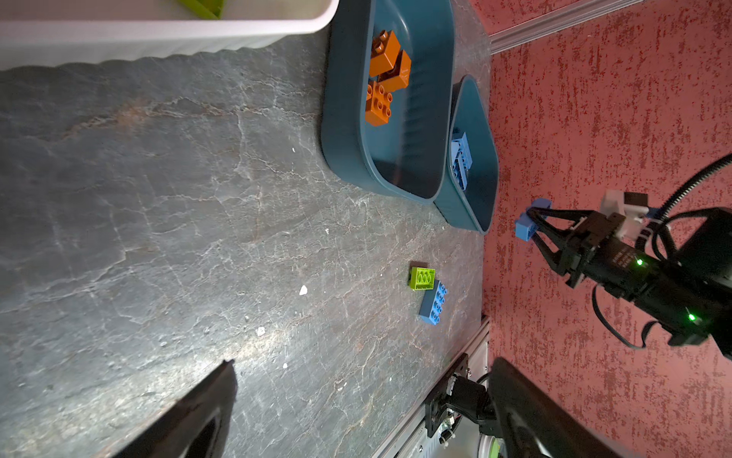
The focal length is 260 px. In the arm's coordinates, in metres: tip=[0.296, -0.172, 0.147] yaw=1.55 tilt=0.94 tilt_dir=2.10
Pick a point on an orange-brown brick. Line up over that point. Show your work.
Orange-brown brick: at (384, 46)
Where the gripper would land: (211, 300)
Gap right in the image ~ 0.153 m
Gap up in the image ~ 0.221 m
Image right, in the arm's axes = (cos(yaw), sin(yaw)) = (cos(1.55), sin(1.55)) = (0.021, 1.000)
Image up, in the arm's axes = (-sin(yaw), cos(yaw)) = (-1.000, 0.021)
Move = gap right * image right + gap up * image up = 0.153 * (0.021, 1.000) + 0.221 * (-1.000, 0.021) = (-0.218, 0.158) m
New position = tip + move = (0.296, -0.172) + (-0.218, 0.158) = (0.078, -0.014) m
Distance to move = sqrt((-0.218)**2 + 0.158**2) = 0.269 m
Lined up before moving (within 0.02 m)? 0.269 >= 0.02, so no
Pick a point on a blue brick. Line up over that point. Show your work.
Blue brick: at (433, 301)
Where the gripper would land: (211, 300)
Gap right in the image ~ 0.329 m
Gap up in the image ~ -0.073 m
Image right, in the arm's axes = (cos(yaw), sin(yaw)) = (cos(1.55), sin(1.55)) = (0.021, 1.000)
Image up, in the arm's axes = (-sin(yaw), cos(yaw)) = (-1.000, 0.021)
Move = gap right * image right + gap up * image up = 0.329 * (0.021, 1.000) + (-0.073) * (-1.000, 0.021) = (0.080, 0.327) m
New position = tip + move = (0.296, -0.172) + (0.080, 0.327) = (0.376, 0.155) m
Distance to move = sqrt(0.080**2 + 0.327**2) = 0.337 m
Lined up before moving (within 0.02 m)? 0.337 >= 0.02, so no
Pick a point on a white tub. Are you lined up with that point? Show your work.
White tub: at (85, 42)
Where the gripper would land: (211, 300)
Gap right in the image ~ -0.062 m
Gap up in the image ~ 0.111 m
Image right, in the arm's axes = (cos(yaw), sin(yaw)) = (cos(1.55), sin(1.55)) = (0.021, 1.000)
Image up, in the arm's axes = (-sin(yaw), cos(yaw)) = (-1.000, 0.021)
Move = gap right * image right + gap up * image up = -0.062 * (0.021, 1.000) + 0.111 * (-1.000, 0.021) = (-0.112, -0.060) m
New position = tip + move = (0.296, -0.172) + (-0.112, -0.060) = (0.184, -0.232) m
Distance to move = sqrt((-0.112)**2 + (-0.060)**2) = 0.127 m
Lined up (within 0.02 m)? 0.127 >= 0.02, so no
